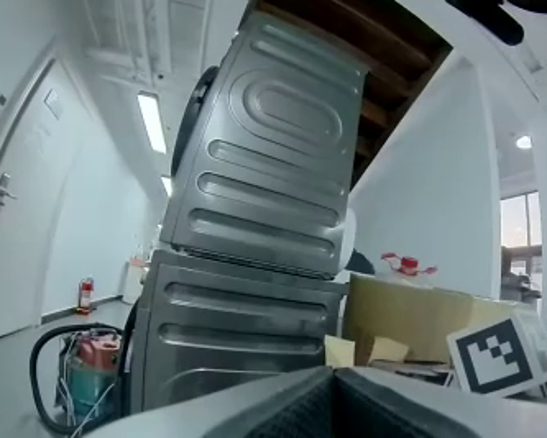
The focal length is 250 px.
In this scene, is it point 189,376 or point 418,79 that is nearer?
point 189,376

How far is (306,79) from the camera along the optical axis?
2.488ft

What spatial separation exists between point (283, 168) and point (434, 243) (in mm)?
1076

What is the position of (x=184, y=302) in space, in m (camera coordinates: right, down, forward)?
(-0.210, 0.187, 0.557)

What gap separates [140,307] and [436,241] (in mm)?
1408

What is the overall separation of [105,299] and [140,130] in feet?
7.727

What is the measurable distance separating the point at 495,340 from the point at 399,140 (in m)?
2.021

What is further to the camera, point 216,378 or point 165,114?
point 165,114

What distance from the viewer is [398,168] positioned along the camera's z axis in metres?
1.741

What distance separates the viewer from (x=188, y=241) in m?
0.586

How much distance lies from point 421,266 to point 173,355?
52.39 inches

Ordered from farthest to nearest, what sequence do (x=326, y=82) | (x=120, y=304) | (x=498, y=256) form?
1. (x=120, y=304)
2. (x=498, y=256)
3. (x=326, y=82)

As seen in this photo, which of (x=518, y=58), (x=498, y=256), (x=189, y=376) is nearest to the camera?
(x=189, y=376)

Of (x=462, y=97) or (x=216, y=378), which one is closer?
(x=216, y=378)

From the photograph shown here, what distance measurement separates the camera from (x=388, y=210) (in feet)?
5.629

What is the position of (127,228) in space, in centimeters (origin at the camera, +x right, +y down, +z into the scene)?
(-232.7, 11.2, 386.1)

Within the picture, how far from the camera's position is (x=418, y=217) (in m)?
1.410

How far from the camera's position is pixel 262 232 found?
2.082 ft

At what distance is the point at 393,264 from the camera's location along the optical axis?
2.775 feet

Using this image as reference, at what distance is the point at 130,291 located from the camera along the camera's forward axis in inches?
160.21

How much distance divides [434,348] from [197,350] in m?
0.607

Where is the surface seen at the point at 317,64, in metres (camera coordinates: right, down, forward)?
(0.129, -0.531, 0.785)

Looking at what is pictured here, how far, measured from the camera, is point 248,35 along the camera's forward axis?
0.732 m
